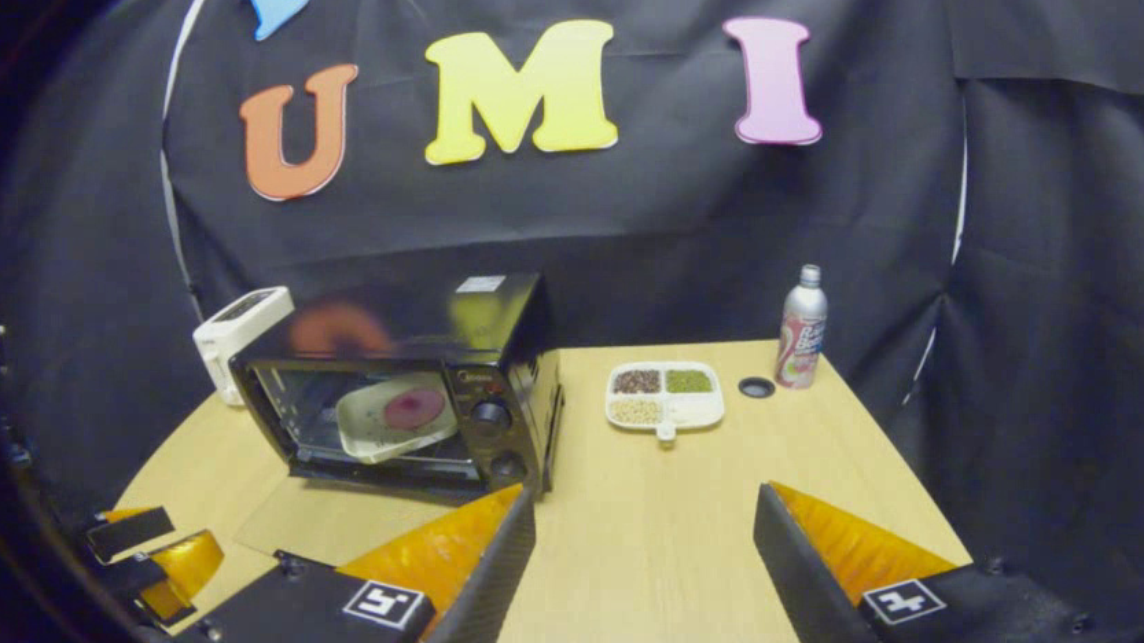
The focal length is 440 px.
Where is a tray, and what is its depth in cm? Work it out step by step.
Location: (661, 408)
Opposite edges: (604, 401), (723, 401)
Span in the image = 723 - 604 = 119 px
True span ~ 15.7 cm
Distance = focal length * true span / span in the image = 440 * 15.7 / 119 = 58.1 cm
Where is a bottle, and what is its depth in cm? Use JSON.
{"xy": [806, 302], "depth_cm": 54.5}
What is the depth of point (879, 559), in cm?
8.3
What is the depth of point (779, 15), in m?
0.579
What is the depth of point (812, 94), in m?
0.637
